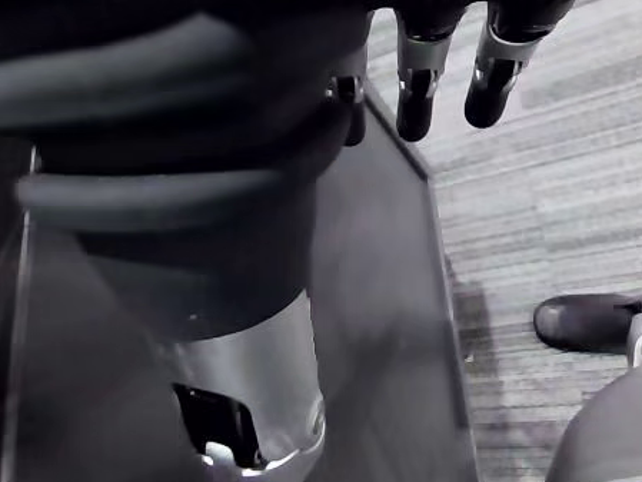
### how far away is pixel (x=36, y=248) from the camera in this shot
9.6 cm

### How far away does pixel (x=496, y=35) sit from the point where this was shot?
10.5 cm

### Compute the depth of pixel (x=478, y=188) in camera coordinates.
59.8 cm

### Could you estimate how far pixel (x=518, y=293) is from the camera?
55.2 cm

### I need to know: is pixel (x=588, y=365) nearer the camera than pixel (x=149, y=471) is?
no

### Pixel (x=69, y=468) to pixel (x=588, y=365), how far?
56.3 cm

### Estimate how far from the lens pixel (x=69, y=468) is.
9.5 cm

